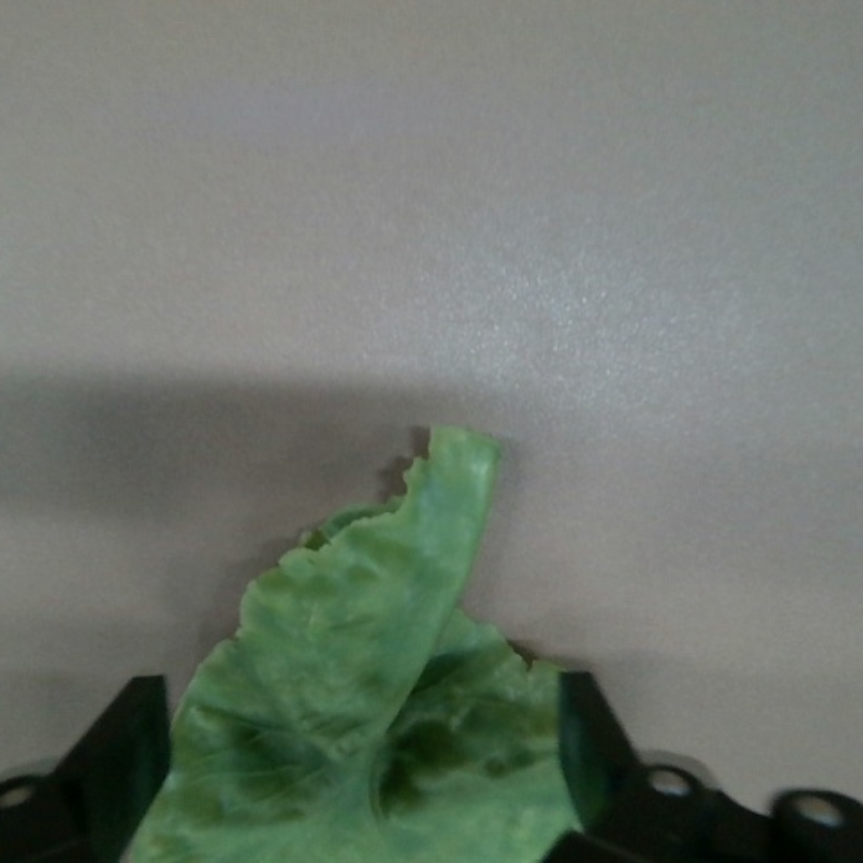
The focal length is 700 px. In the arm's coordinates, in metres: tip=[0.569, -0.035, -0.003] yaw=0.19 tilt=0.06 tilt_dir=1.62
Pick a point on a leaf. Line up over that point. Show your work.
Leaf: pixel (373, 700)
Going straight down, the gripper lands at: (365, 687)
Gap right in the picture ≈ 0.002 m
Gap up in the picture ≈ 0.002 m
Picture right, in the arm's axes = (cos(yaw), sin(yaw)) = (cos(0.19), sin(0.19)) = (0.982, 0.189)
Picture up, in the arm's axes = (-sin(yaw), cos(yaw)) = (-0.189, 0.982)
Move = gap right × picture right + gap up × picture up = 0.002 × (0.982, 0.189) + 0.002 × (-0.189, 0.982) = (0.002, 0.002) m
Goal = tip + move = (0.569, -0.035) + (0.002, 0.002) = (0.571, -0.033) m
Length of the move = √(0.002² + 0.002²) = 0.003 m
Already lined up (within 0.02 m)? 0.003 < 0.02, so yes
